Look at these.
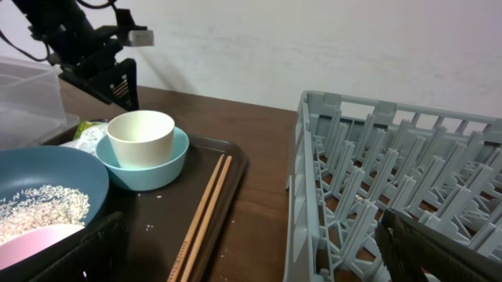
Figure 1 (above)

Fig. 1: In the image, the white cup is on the left.
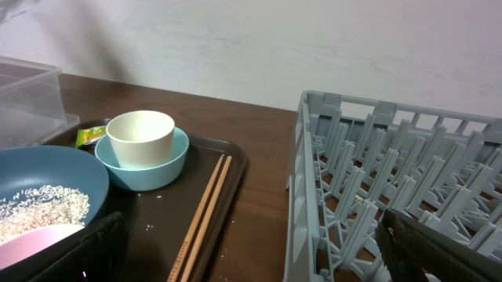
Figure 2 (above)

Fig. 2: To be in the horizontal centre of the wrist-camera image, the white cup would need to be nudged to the right.
